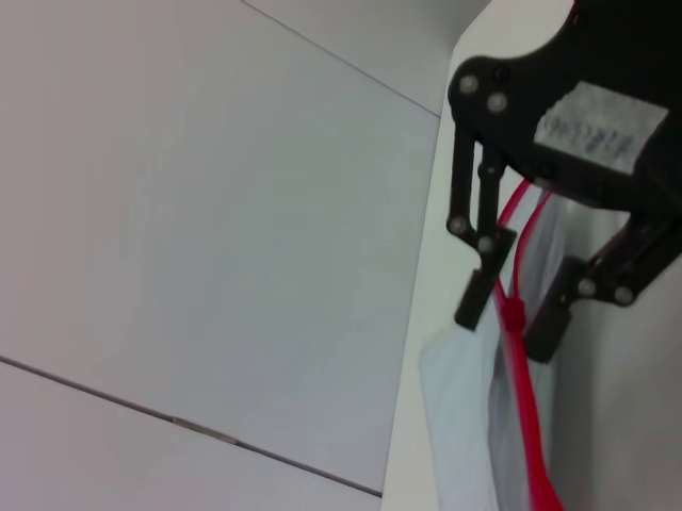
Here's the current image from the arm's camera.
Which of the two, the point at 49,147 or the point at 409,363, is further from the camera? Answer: The point at 409,363.
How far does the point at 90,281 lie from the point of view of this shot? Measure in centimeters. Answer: 42.2 centimetres.
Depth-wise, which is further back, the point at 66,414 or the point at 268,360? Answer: The point at 268,360.
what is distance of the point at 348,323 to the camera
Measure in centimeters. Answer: 50.7 centimetres.
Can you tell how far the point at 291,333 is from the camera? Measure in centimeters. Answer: 47.9 centimetres.
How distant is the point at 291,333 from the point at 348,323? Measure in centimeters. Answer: 5.2 centimetres.
